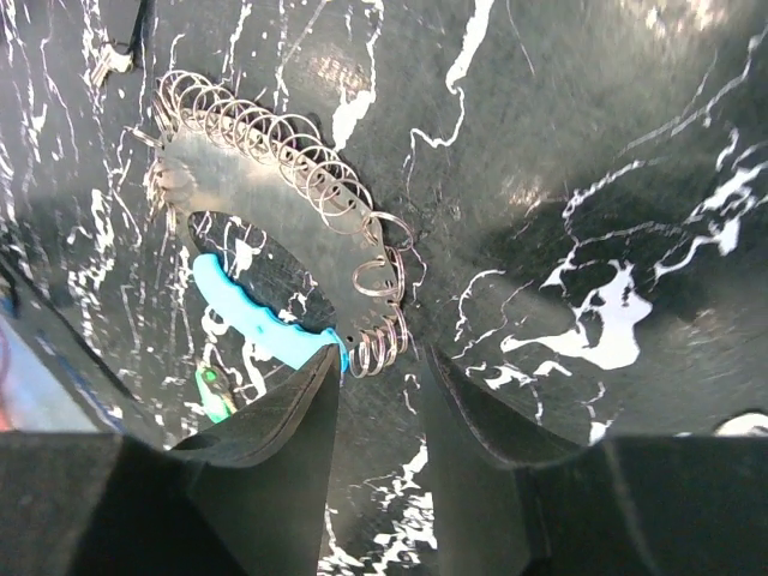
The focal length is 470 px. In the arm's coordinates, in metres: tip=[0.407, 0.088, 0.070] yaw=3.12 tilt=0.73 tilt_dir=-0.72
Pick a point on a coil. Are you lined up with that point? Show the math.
Coil: pixel (286, 141)
Spot straight below the gripper: (457, 295)
Offset right in the picture ≈ -0.085 m
Offset up in the picture ≈ 0.055 m
Picture right, in the arm's axes = (cos(yaw), sin(yaw)) = (cos(3.12), sin(3.12)) = (-1.000, 0.022)
Picture up, in the arm's axes = (-sin(yaw), cos(yaw)) = (-0.022, -1.000)
Move = offset right * picture right + offset up * picture up = -0.085 * (-1.000, 0.022) + 0.055 * (-0.022, -1.000) = (0.084, -0.057) m
Goal = tip + move = (0.407, 0.088) + (0.084, -0.057) = (0.491, 0.031) m
Distance to move = sqrt(0.084^2 + (-0.057)^2) = 0.102 m
Lined up (within 0.02 m)? 0.102 >= 0.02, so no
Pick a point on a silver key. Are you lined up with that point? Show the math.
Silver key: pixel (113, 60)
Spot straight below the gripper: (457, 295)
Offset right in the picture ≈ -0.219 m
Offset up in the picture ≈ 0.091 m
Picture right, in the arm's axes = (cos(yaw), sin(yaw)) = (cos(3.12), sin(3.12)) = (-1.000, 0.022)
Picture up, in the arm's axes = (-sin(yaw), cos(yaw)) = (-0.022, -1.000)
Move = offset right * picture right + offset up * picture up = -0.219 * (-1.000, 0.022) + 0.091 * (-0.022, -1.000) = (0.217, -0.096) m
Goal = tip + move = (0.407, 0.088) + (0.217, -0.096) = (0.624, -0.008) m
Distance to move = sqrt(0.217^2 + (-0.096)^2) = 0.237 m
Lined up (within 0.02 m)? 0.237 >= 0.02, so no
